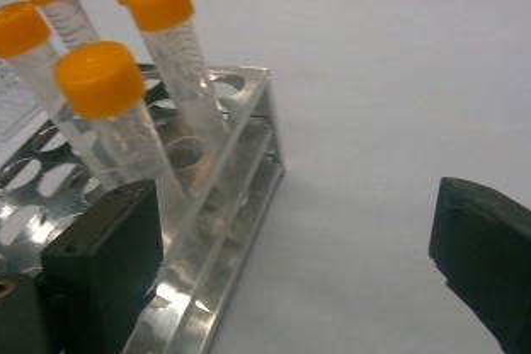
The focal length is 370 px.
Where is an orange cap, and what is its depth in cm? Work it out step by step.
Position in the image: (99, 77)
Opposite edges: (66, 96), (135, 62)
Size in the image = √((135 − 66)² + (96 − 62)²) = 77 px
Actual size ≈ 2.0 cm
Depth = focal length × actual size / size in the image = 370 × 2.0 / 77 = 9.6 cm
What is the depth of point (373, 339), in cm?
16.7
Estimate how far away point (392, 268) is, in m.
0.187
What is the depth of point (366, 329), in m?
0.170
